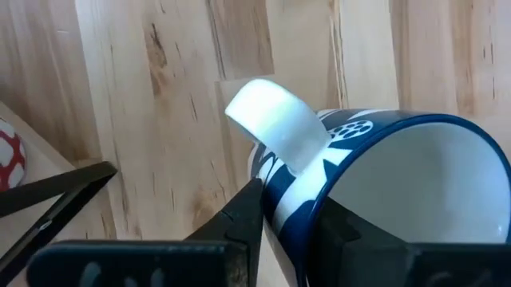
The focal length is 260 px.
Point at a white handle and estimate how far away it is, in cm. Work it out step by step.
Position in the image: (275, 119)
Edge pixels: (260, 142), (300, 98)
Span in pixels = sqrt((300 - 260)^2 + (142 - 98)^2) = 59 px
True span ≈ 2.0 cm
Distance from the camera = focal length * true span / span in pixels = 260 * 2.0 / 59 = 8.8 cm
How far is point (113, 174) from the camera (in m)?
0.185
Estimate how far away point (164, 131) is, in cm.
18.6
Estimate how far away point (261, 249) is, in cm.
19.3
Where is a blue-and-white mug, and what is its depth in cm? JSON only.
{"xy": [399, 183], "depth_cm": 12.2}
